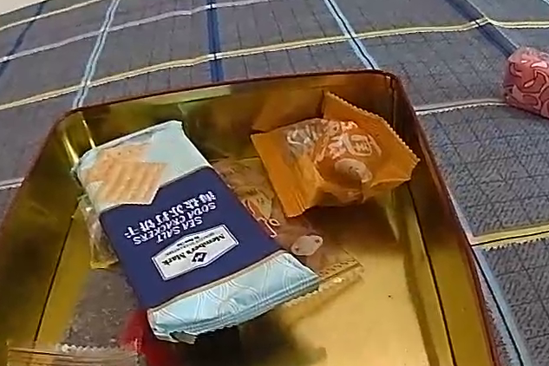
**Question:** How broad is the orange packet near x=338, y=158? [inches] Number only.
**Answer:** 2.4

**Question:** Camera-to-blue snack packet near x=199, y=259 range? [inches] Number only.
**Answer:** 7.5

